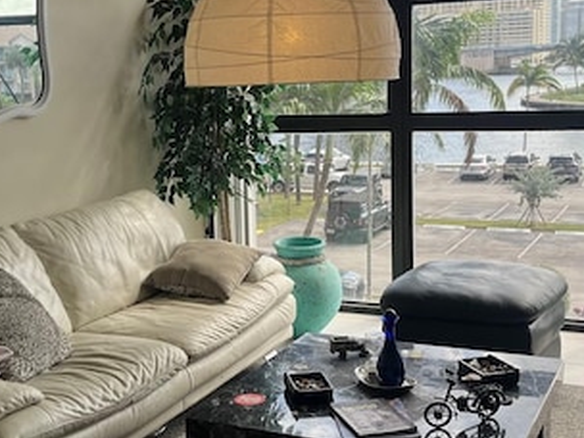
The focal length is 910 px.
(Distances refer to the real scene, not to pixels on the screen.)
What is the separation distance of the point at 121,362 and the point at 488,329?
1483mm

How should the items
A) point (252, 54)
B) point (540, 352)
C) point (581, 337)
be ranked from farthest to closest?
point (581, 337) > point (540, 352) > point (252, 54)

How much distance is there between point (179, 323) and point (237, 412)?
3.01ft

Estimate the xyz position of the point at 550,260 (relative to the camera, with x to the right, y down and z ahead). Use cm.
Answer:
(133, 21, 483)

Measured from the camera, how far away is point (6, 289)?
10.5 feet

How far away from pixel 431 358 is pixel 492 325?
2.07 feet

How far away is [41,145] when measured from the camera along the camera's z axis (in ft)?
13.4

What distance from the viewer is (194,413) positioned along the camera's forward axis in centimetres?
272

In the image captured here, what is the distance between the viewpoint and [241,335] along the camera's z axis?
150 inches

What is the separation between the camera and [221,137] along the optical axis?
4781 mm

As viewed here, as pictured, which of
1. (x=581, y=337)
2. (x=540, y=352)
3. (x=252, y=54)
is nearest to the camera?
(x=252, y=54)

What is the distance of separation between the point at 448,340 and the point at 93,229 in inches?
62.1

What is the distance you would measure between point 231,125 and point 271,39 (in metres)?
2.25

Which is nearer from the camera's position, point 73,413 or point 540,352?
point 73,413

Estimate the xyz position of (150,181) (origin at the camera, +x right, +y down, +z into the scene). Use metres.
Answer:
(-0.77, -0.20, 4.93)

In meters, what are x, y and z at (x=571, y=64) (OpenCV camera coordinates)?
(1.37, -0.76, 4.61)

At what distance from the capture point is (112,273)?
388cm

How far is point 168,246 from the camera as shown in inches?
170

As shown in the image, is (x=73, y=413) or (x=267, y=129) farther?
(x=267, y=129)

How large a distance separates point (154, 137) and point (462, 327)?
2.06m

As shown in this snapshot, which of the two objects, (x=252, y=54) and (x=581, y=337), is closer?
(x=252, y=54)

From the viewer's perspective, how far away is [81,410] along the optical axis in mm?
2784

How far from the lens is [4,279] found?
10.6 feet
